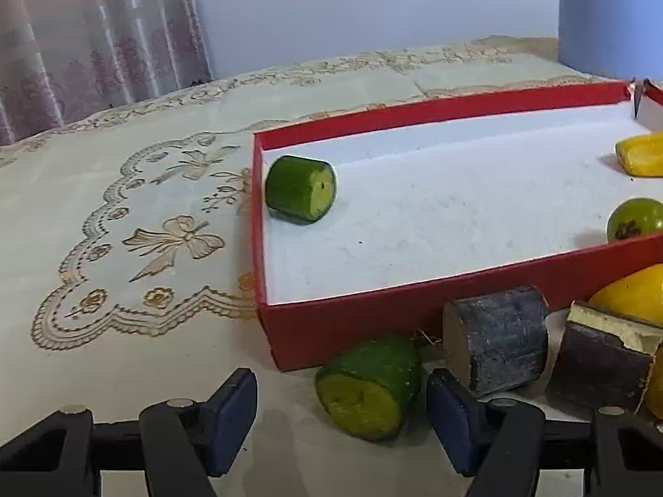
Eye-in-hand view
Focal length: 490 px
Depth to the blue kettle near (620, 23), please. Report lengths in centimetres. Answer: It's 44.0 cm away.
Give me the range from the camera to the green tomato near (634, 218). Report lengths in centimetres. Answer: Its depth is about 19.4 cm.
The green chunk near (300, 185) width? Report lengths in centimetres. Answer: Probably around 4.0 cm.
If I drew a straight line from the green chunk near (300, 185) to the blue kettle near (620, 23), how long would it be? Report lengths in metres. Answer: Roughly 0.443 m in a straight line.
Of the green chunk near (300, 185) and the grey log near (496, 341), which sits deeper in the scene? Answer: the green chunk
